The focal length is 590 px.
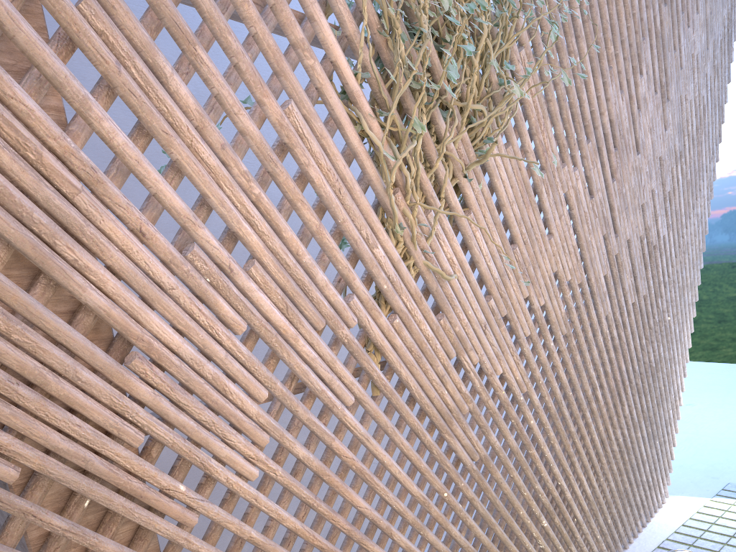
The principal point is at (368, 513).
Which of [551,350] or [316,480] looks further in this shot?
[551,350]

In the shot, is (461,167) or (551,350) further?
(551,350)

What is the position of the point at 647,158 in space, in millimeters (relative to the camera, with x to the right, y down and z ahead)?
(1386, -1763, 2934)

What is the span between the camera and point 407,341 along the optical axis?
1676 mm

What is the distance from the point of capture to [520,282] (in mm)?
2139

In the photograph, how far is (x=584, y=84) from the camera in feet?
7.47

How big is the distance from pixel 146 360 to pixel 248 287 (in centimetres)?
28

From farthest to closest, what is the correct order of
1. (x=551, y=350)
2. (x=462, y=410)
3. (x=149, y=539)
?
(x=551, y=350)
(x=462, y=410)
(x=149, y=539)

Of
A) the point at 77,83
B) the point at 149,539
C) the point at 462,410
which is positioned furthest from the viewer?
the point at 462,410

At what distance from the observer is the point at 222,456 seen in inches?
49.0

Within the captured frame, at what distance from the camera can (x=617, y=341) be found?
123 inches

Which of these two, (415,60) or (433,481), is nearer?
(415,60)

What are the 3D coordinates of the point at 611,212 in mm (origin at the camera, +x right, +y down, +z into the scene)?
(1127, -1396, 2740)

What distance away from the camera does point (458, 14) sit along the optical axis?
1473mm

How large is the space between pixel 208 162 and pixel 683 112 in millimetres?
3338

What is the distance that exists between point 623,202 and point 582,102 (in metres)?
0.65

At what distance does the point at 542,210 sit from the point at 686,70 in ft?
6.05

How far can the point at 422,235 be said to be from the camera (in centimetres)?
163

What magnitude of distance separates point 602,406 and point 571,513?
600 mm

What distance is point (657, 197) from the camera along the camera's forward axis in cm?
316

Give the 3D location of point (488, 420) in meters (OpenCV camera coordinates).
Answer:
(0.46, -0.36, 2.28)

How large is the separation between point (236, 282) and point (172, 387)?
265mm

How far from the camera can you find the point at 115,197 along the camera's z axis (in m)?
0.97
